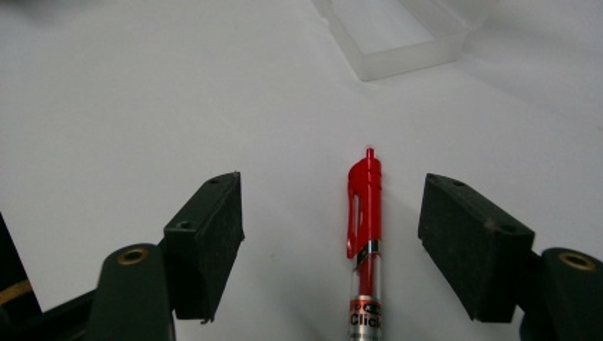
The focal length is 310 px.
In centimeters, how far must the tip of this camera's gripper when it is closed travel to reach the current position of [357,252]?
3.8

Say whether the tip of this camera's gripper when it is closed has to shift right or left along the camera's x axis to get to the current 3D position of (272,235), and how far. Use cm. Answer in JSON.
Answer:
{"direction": "left", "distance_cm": 2.2}

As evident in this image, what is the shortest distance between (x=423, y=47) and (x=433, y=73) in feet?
0.059

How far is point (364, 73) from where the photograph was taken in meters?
0.202

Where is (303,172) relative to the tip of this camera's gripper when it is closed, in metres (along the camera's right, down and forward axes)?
(-0.007, -0.005, 0.052)

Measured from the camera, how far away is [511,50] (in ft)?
0.690

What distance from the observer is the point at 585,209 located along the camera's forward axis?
0.453ft

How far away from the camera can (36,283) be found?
0.463 feet

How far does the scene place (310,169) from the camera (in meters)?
0.165

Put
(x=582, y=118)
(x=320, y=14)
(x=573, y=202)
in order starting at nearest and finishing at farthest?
(x=573, y=202) → (x=582, y=118) → (x=320, y=14)

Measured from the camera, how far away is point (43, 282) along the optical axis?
0.463 feet

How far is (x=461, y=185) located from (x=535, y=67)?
166mm

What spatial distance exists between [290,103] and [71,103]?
0.526 ft

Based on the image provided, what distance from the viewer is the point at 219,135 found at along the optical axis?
18.7 centimetres

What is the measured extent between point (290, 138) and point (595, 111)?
17.1 centimetres

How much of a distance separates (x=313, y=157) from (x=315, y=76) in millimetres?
72

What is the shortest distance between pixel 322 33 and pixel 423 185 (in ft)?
0.503

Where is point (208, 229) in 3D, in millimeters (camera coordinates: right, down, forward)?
(-21, 14, 71)

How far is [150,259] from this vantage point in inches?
2.55

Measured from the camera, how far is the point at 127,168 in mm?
178

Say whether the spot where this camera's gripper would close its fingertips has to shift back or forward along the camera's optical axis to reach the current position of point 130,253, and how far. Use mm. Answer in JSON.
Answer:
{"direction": "back", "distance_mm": 45}

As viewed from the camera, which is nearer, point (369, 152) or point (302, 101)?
point (369, 152)

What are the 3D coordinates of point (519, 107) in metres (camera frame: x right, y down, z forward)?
(0.127, -0.037, 0.178)

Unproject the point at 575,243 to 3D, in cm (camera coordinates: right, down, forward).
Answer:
(11.6, 3.1, 13.0)

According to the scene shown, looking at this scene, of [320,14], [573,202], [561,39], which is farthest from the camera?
[320,14]

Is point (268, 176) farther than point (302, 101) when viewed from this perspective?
No

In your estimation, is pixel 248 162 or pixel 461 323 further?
pixel 248 162
